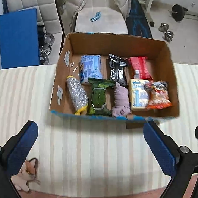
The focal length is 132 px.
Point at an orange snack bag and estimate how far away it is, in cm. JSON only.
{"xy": [158, 96], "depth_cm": 33.0}
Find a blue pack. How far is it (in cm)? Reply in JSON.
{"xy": [91, 69], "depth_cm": 41.4}
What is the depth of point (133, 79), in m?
0.41
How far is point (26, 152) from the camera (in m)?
0.08
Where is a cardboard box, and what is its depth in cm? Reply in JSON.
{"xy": [164, 49], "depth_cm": 37.6}
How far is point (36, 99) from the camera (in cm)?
42.8
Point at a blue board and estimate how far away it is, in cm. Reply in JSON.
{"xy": [18, 37], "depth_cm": 75.4}
